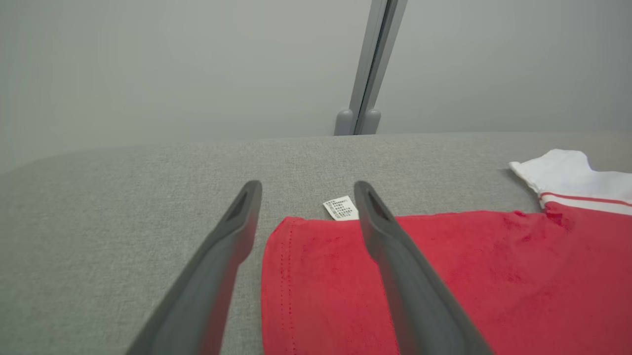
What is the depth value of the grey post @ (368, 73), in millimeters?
~526 mm.
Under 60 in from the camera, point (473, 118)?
Yes.
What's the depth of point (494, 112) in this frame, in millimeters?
~631 mm.
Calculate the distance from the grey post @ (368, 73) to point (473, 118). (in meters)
~0.339 m.
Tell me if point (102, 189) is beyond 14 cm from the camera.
Yes.
